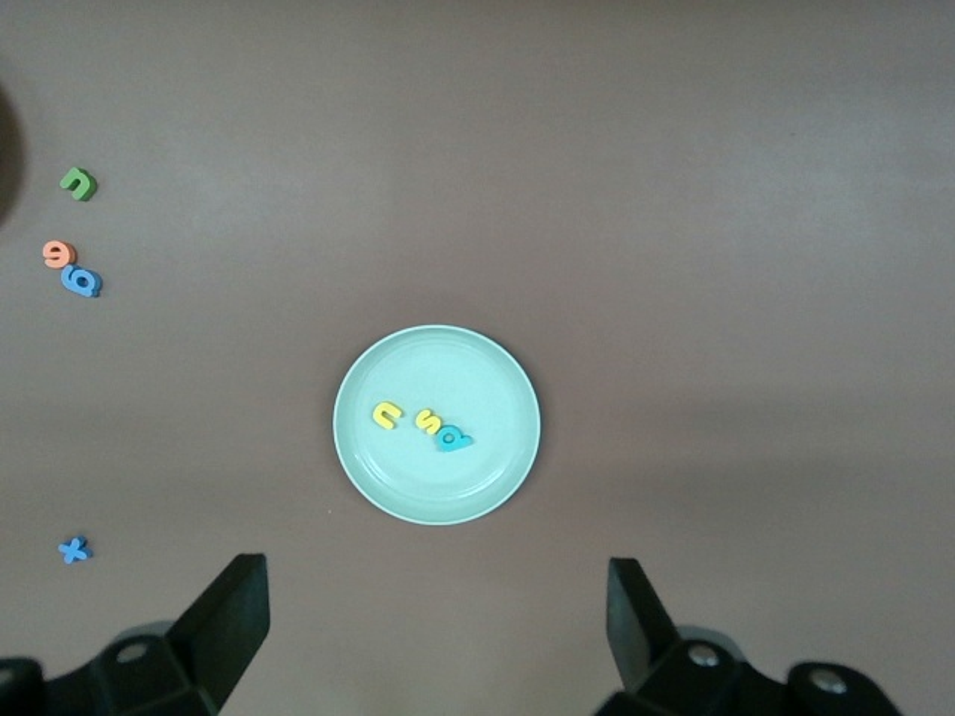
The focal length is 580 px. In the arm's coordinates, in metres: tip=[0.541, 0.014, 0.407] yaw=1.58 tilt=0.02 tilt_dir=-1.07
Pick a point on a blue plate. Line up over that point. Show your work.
Blue plate: at (445, 478)
Going straight down, the gripper lands at: (473, 369)
Error right in the picture ≈ -0.029 m
Error up in the picture ≈ -0.111 m
Picture right, in the arm's axes = (cos(yaw), sin(yaw)) = (cos(1.58), sin(1.58)) = (-0.009, 1.000)
Picture up, in the arm's axes = (-sin(yaw), cos(yaw)) = (-1.000, -0.009)
Move = error right × picture right + error up × picture up = -0.029 × (-0.009, 1.000) + (-0.111) × (-1.000, -0.009) = (0.111, -0.028) m
New position = tip + move = (0.541, 0.014) + (0.111, -0.028) = (0.652, -0.014) m
Distance to move = √(0.111² + (-0.028)²) = 0.114 m
Lined up before the move (within 0.02 m)? 0.114 ≥ 0.02, so no
